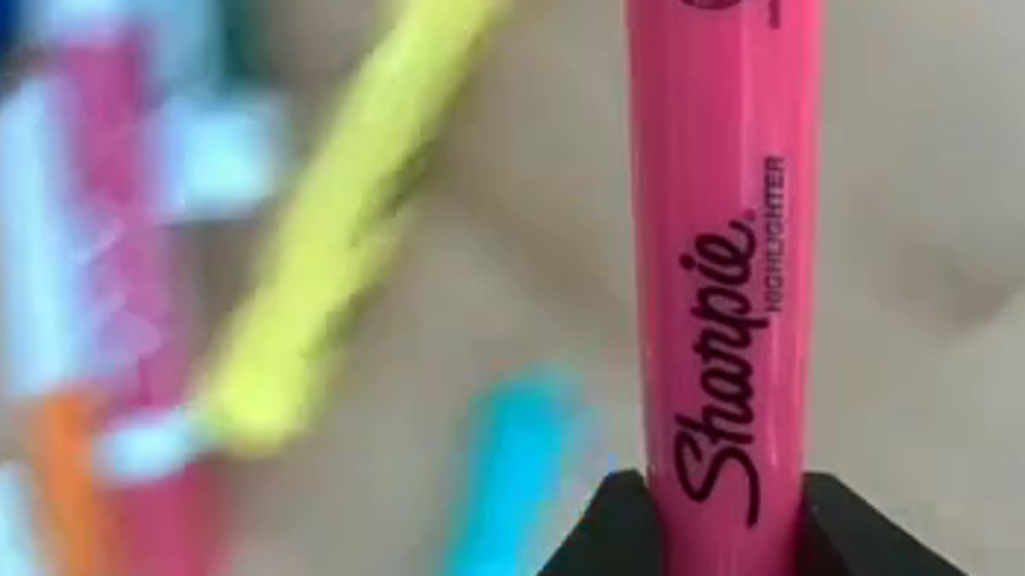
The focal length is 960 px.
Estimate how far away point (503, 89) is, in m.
0.169
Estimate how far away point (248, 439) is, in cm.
16.8
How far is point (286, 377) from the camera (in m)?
0.164
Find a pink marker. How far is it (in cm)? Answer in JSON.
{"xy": [718, 283], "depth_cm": 8.5}
